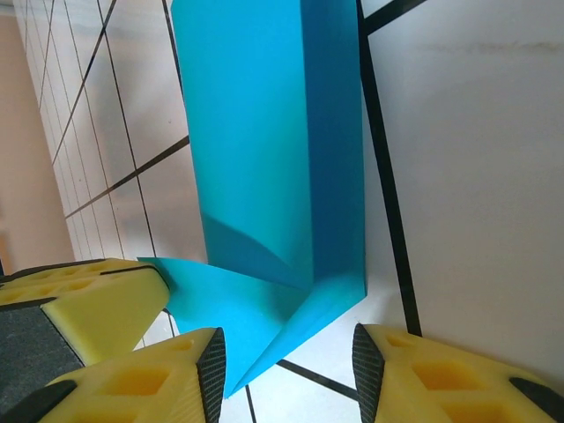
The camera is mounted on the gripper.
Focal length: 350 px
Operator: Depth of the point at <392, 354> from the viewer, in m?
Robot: 0.072 m.
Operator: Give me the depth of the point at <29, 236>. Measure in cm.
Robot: 64.0 cm.
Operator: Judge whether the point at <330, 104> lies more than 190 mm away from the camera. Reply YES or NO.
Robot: NO.
